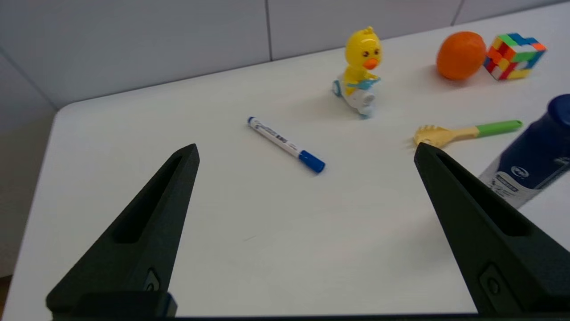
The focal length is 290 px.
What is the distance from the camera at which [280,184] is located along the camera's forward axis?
1.310 ft

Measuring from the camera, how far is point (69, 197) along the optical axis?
40.0 centimetres

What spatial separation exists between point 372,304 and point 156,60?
1.651 feet

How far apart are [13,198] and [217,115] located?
0.570 m

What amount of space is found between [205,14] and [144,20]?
0.093 metres

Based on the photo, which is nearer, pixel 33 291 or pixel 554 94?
pixel 33 291

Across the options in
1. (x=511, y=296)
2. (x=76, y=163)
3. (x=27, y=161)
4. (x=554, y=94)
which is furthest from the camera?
(x=27, y=161)

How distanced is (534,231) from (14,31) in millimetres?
606

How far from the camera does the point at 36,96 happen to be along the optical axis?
491 mm

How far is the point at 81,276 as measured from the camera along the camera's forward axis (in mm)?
64

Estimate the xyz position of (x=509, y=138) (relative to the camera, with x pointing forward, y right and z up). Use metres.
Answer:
(0.430, 0.333, 0.039)

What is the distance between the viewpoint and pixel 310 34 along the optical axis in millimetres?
549

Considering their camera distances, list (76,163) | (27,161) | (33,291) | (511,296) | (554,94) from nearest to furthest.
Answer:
(511,296) < (33,291) < (76,163) < (554,94) < (27,161)

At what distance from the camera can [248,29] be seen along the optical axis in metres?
0.505

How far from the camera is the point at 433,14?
0.590m

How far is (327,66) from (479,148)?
11.55 inches

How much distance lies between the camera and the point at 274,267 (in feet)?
1.095

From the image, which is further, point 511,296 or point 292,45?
point 292,45

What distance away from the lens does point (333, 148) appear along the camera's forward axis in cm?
43.4

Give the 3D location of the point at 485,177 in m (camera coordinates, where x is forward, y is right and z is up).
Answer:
(0.310, 0.213, -0.014)

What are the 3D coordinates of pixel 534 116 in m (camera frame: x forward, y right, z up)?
(0.456, 0.394, 0.077)

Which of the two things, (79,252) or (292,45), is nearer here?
(79,252)

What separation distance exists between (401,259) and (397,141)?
18.1 cm
